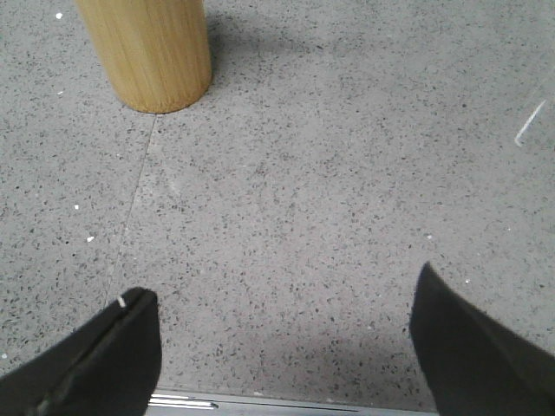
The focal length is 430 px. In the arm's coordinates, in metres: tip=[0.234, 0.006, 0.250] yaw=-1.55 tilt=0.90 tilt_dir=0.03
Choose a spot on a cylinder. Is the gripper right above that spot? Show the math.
Cylinder: at (151, 42)
Where the gripper would land: (290, 386)
Gap right in the image ≈ -0.083 m
Gap up in the image ≈ 0.194 m
Image right, in the arm's axes = (cos(yaw), sin(yaw)) = (cos(-1.55), sin(-1.55)) = (0.021, -1.000)
Image up, in the arm's axes = (-sin(yaw), cos(yaw)) = (1.000, 0.021)
Move = gap right * image right + gap up * image up = -0.083 * (0.021, -1.000) + 0.194 * (1.000, 0.021) = (0.192, 0.087) m
Goal = tip + move = (0.234, 0.006) + (0.192, 0.087) = (0.426, 0.093) m
Distance to move = sqrt(0.192^2 + 0.087^2) = 0.211 m
Lined up (within 0.02 m)? 0.211 >= 0.02, so no
